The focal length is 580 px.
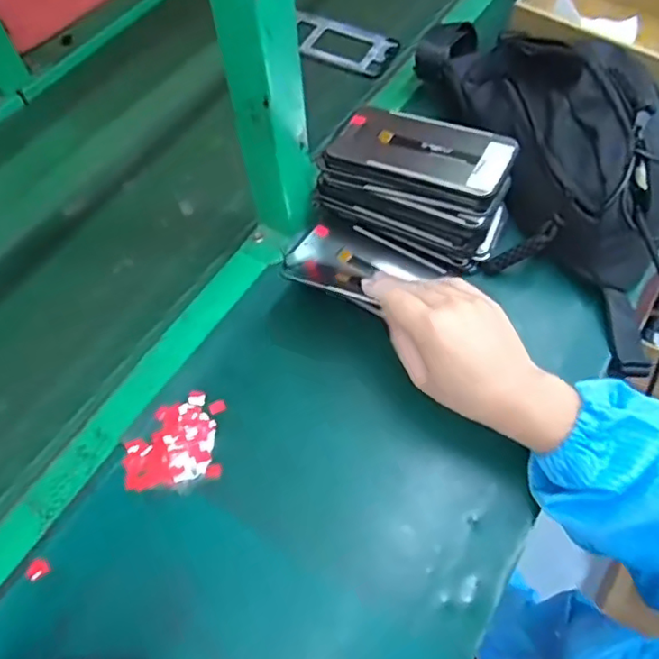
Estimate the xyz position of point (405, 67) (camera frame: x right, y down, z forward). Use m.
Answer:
(0.091, -0.313, 0.699)

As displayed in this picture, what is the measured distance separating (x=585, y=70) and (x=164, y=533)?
1.693ft

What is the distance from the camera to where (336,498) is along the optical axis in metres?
0.445

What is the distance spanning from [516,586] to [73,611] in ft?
1.550

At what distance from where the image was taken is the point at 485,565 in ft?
1.374

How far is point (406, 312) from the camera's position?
1.360 feet

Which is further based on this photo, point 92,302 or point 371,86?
point 371,86

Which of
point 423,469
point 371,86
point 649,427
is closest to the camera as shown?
point 649,427

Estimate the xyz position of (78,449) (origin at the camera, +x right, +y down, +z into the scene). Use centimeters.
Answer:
(-20.2, 9.7, 47.4)

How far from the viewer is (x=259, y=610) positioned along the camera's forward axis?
41.0cm

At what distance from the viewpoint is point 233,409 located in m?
0.480

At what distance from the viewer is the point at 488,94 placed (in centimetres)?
58.4

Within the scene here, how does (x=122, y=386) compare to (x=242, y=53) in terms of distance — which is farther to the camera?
(x=122, y=386)

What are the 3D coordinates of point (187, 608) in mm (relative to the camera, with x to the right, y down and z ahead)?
(-99, 195, 407)

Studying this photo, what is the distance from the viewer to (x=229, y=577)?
0.418m

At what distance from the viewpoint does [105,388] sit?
511 mm

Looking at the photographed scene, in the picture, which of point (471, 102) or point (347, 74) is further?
point (347, 74)

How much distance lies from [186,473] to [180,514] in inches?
1.22

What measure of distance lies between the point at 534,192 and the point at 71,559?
481 mm

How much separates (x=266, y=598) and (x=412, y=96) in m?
0.549

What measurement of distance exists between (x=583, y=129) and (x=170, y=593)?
0.495 m

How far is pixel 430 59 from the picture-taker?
62.1 centimetres

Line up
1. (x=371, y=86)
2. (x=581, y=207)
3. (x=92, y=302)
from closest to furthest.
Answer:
1. (x=581, y=207)
2. (x=92, y=302)
3. (x=371, y=86)
